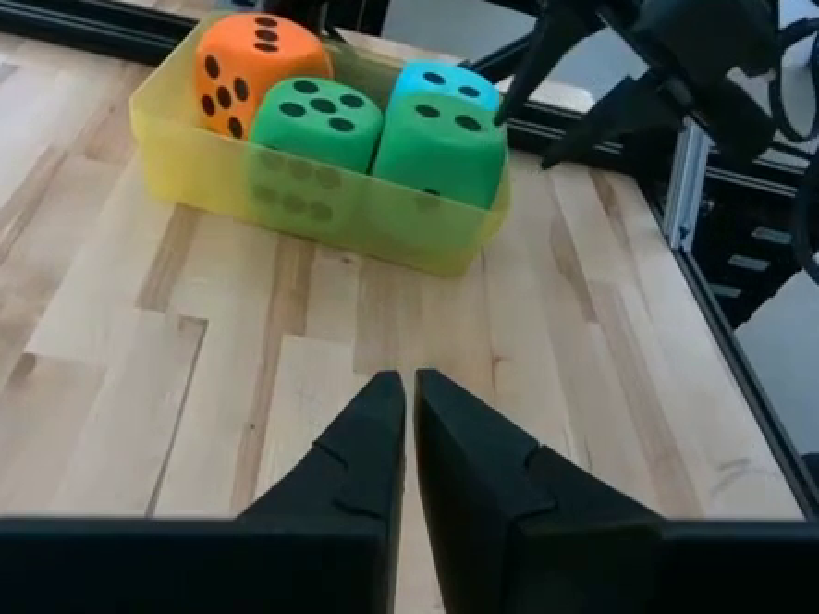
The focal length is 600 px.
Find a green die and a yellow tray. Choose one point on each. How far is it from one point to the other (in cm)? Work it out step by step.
Green die: pixel (320, 122), depth ~ 37.6 cm
Yellow tray: pixel (333, 206), depth ~ 39.5 cm
Difference in the image plane ~ 5.0 cm
Depth difference = 39.5 - 37.6 = 1.9 cm
Distance = sqrt(difference in the image plane**2 + depth difference**2) = sqrt(5.0**2 + 1.9**2) = 5.3 cm
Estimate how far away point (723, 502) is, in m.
0.345
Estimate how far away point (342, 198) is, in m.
0.388
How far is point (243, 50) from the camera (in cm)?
42.2
